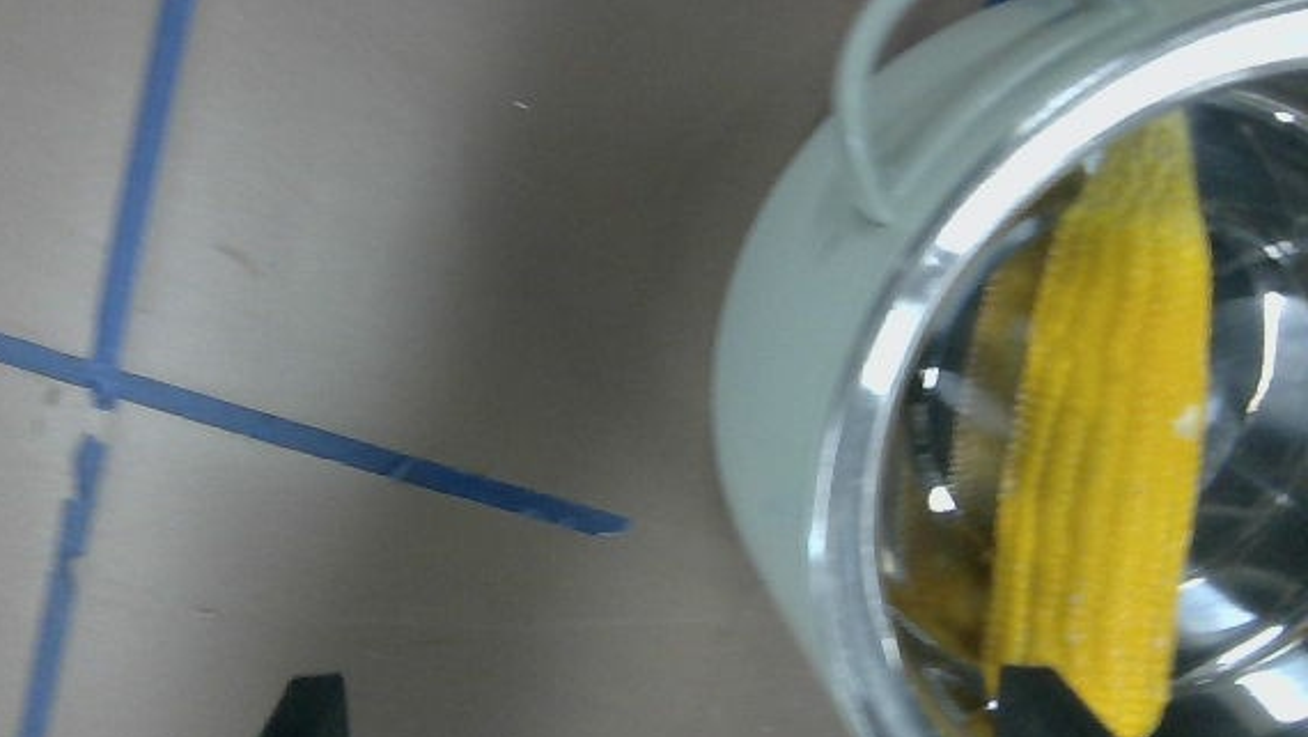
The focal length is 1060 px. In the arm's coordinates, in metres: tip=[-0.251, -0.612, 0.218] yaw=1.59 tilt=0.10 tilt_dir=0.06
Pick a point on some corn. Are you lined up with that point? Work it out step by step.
Corn: at (1102, 464)
Spot straight below the gripper: (612, 348)
Error right in the image ≈ 0.136 m
Error up in the image ≈ -0.016 m
Image right, in the arm's axes = (cos(yaw), sin(yaw)) = (cos(1.59), sin(1.59)) = (-0.019, 1.000)
Image up, in the arm's axes = (-sin(yaw), cos(yaw)) = (-1.000, -0.019)
Move = error right × image right + error up × image up = 0.136 × (-0.019, 1.000) + (-0.016) × (-1.000, -0.019) = (0.013, 0.136) m
Target = tip + move = (-0.251, -0.612) + (0.013, 0.136) = (-0.238, -0.476) m
Length of the move = √(0.013² + 0.136²) = 0.137 m
Lined up (within 0.02 m)? 0.137 ≥ 0.02, so no
